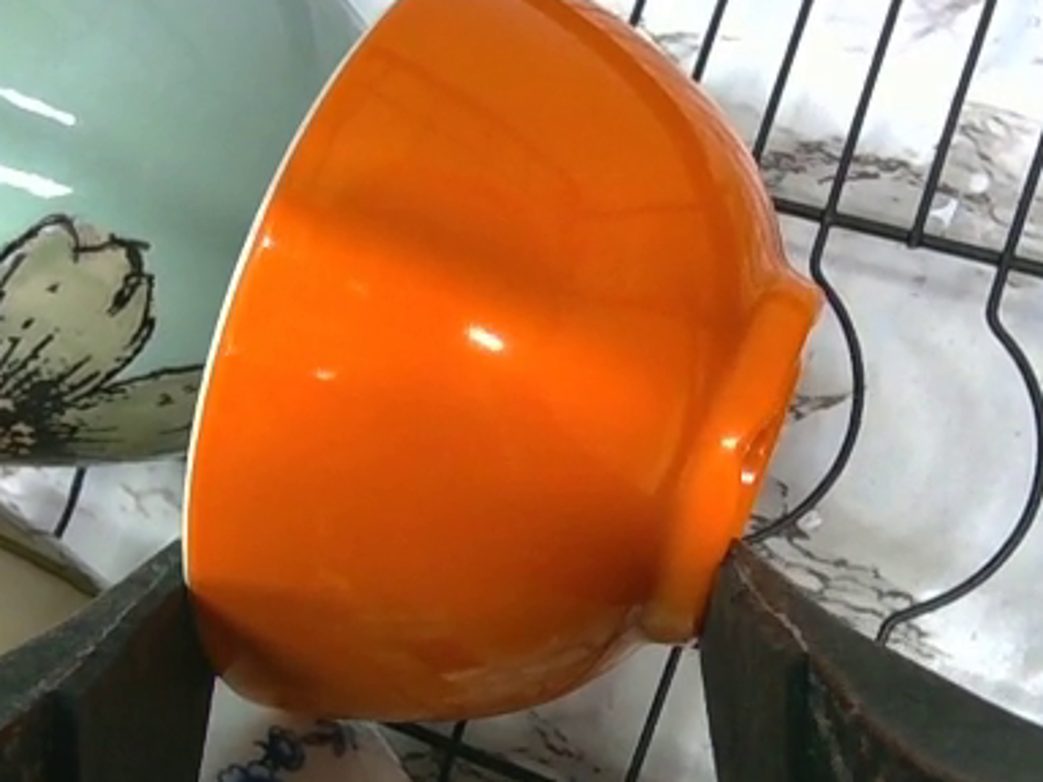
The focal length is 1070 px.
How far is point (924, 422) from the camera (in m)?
0.229
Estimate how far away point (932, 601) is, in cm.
20.7
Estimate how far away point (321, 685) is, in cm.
12.6
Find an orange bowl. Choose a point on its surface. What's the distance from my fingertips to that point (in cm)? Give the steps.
Where the fingertips would meet: pixel (469, 568), depth: about 14.9 cm
Orange bowl: pixel (517, 324), depth: about 11.2 cm
Ahead = object depth - fingertip depth = 11.2 - 14.9 = -3.7 cm
Right of the fingertips: about 0.6 cm
Down from the fingertips: about -3.0 cm
Distance = sqrt(ahead^2 + right^2 + down^2) = sqrt((-3.7)^2 + 0.6^2 + (-3.0)^2) = 4.8 cm
